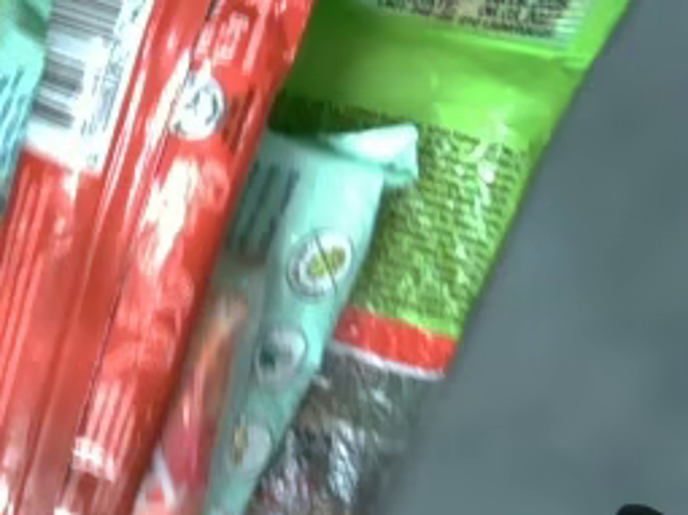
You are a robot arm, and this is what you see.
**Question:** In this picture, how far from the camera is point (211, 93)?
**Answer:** 11.1 cm

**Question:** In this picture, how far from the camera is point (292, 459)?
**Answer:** 18.5 cm

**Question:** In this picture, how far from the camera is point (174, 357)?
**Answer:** 12.4 cm

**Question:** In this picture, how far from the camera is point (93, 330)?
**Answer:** 12.0 cm

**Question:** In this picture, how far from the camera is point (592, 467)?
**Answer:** 20.8 cm

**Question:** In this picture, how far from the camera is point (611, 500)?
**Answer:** 21.1 cm

